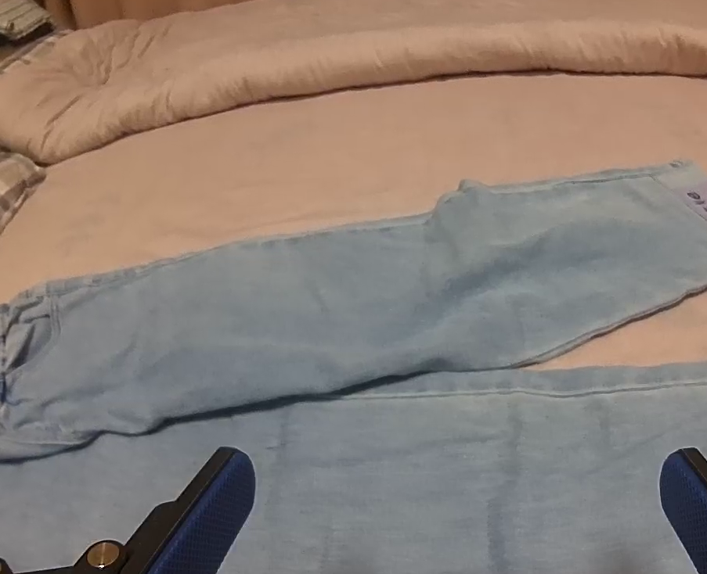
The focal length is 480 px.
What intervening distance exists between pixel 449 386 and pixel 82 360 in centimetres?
25.3

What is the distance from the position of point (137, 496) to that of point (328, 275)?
17.9 centimetres

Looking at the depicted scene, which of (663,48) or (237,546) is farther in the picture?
(663,48)

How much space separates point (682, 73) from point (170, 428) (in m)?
0.742

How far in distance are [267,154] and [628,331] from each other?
1.347 ft

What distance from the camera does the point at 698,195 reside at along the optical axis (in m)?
0.312

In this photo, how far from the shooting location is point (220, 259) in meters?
0.363

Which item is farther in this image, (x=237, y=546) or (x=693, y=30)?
(x=693, y=30)

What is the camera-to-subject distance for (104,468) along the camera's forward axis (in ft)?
0.780

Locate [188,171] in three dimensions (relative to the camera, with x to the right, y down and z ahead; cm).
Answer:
(-19.6, -13.3, 53.6)

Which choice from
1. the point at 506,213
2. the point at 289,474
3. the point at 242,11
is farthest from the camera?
the point at 242,11

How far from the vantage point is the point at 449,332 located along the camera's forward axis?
0.252m

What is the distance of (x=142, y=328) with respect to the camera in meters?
0.316

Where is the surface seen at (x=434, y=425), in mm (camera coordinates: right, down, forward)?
(36, 63, 216)

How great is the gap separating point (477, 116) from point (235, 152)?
0.905 feet

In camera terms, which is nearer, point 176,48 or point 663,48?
point 663,48

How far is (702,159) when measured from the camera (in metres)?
0.353

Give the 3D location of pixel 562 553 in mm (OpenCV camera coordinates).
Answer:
(77, 104, 156)

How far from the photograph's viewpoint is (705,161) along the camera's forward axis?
35.0 centimetres

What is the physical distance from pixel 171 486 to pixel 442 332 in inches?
6.47

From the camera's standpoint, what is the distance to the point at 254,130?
59.1 cm

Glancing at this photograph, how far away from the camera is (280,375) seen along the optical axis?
0.253 meters

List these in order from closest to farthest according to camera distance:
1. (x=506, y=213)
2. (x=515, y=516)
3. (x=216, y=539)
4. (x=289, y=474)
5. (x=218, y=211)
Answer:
1. (x=216, y=539)
2. (x=515, y=516)
3. (x=289, y=474)
4. (x=506, y=213)
5. (x=218, y=211)
